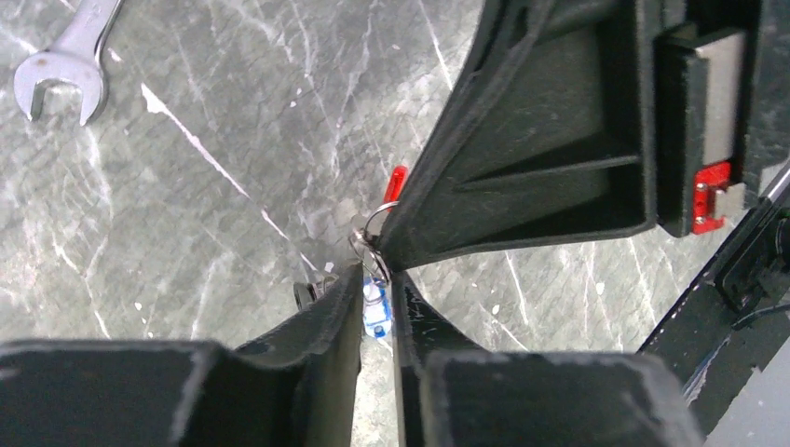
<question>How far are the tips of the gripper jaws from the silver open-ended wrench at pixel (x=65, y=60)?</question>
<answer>Something like 254 millimeters.</answer>
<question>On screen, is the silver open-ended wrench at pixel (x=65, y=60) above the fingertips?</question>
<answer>Yes.</answer>
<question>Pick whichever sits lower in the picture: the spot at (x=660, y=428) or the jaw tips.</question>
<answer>In the picture, the spot at (x=660, y=428) appears lower than the jaw tips.</answer>
